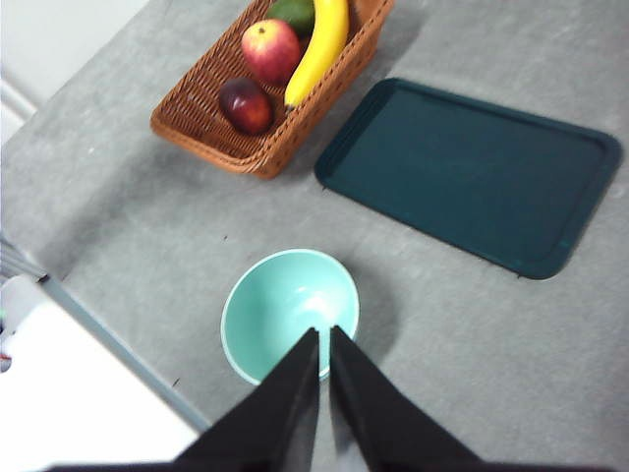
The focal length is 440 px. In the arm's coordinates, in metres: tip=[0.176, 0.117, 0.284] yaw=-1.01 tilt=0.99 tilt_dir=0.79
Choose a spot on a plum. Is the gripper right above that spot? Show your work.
Plum: at (246, 105)
Spot straight below the gripper: (436, 459)
Error right in the image: about -0.154 m
Error up in the image: about 0.352 m
Image right, in the arm's axes = (cos(yaw), sin(yaw)) = (cos(-1.01), sin(-1.01)) = (0.532, -0.847)
Image up, in the arm's axes = (-sin(yaw), cos(yaw)) = (0.847, 0.532)
Move = error right * image right + error up * image up = -0.154 * (0.532, -0.847) + 0.352 * (0.847, 0.532) = (0.216, 0.318) m
New position = tip + move = (0.176, 0.117) + (0.216, 0.318) = (0.392, 0.435) m
Distance to move = sqrt(0.216^2 + 0.318^2) = 0.384 m
Lined up (within 0.02 m)? 0.384 >= 0.02, so no
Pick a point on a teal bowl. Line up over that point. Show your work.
Teal bowl: at (289, 311)
Spot straight below the gripper: (436, 459)
Error right in the image: about -0.118 m
Error up in the image: about 0.127 m
Image right, in the arm's axes = (cos(yaw), sin(yaw)) = (cos(-1.01), sin(-1.01)) = (0.532, -0.847)
Image up, in the arm's axes = (-sin(yaw), cos(yaw)) = (0.847, 0.532)
Move = error right * image right + error up * image up = -0.118 * (0.532, -0.847) + 0.127 * (0.847, 0.532) = (0.045, 0.168) m
New position = tip + move = (0.176, 0.117) + (0.045, 0.168) = (0.221, 0.285) m
Distance to move = sqrt(0.045^2 + 0.168^2) = 0.174 m
Lined up already (within 0.02 m)? 0.174 >= 0.02, so no
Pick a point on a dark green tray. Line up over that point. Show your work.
Dark green tray: at (473, 172)
Spot straight below the gripper: (436, 459)
Error right in the image: about 0.070 m
Error up in the image: about 0.247 m
Image right, in the arm's axes = (cos(yaw), sin(yaw)) = (cos(-1.01), sin(-1.01)) = (0.532, -0.847)
Image up, in the arm's axes = (-sin(yaw), cos(yaw)) = (0.847, 0.532)
Move = error right * image right + error up * image up = 0.070 * (0.532, -0.847) + 0.247 * (0.847, 0.532) = (0.246, 0.072) m
New position = tip + move = (0.176, 0.117) + (0.246, 0.072) = (0.422, 0.189) m
Distance to move = sqrt(0.246^2 + 0.072^2) = 0.256 m
Lined up already (within 0.02 m)? 0.256 >= 0.02, so no
